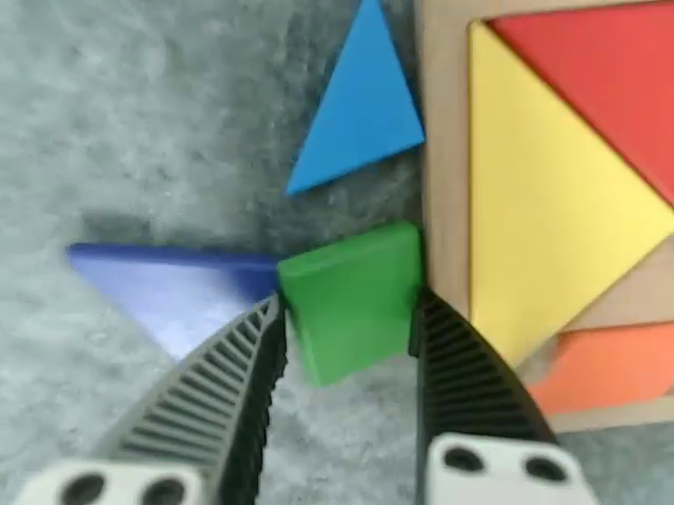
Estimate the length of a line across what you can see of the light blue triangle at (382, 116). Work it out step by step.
Real size ≈ 2.3 cm
Edge pixels: (325, 93), (423, 134)
Size in pixels = √((423 − 325)² + (134 − 93)²) = 106 px
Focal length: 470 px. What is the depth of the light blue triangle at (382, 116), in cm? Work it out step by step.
Distance = focal length × real size / size in pixels = 470 × 2.3 / 106 = 10.2 cm
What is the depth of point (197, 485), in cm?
6.8
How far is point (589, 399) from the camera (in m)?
0.129
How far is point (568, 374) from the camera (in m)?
0.125
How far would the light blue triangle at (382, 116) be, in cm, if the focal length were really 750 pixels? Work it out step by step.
Distance = focal length × real size / size in pixels = 750 × 2.3 / 106 = 16.3 cm
